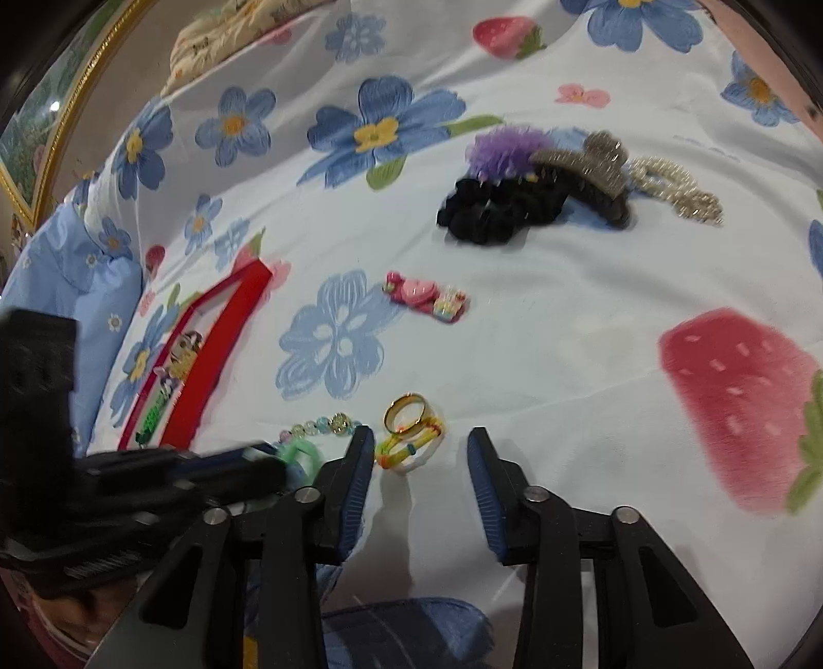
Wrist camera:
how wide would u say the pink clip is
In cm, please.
about 1.9 centimeters
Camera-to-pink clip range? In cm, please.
about 18.3 centimeters
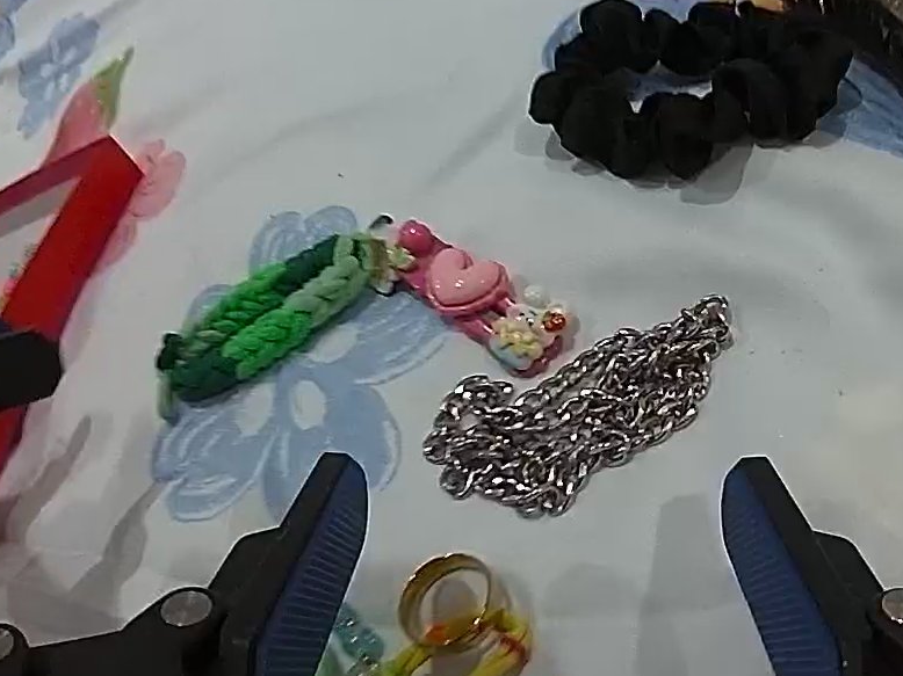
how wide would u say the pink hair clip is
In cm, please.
about 2.0 centimeters
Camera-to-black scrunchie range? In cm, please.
about 16.6 centimeters
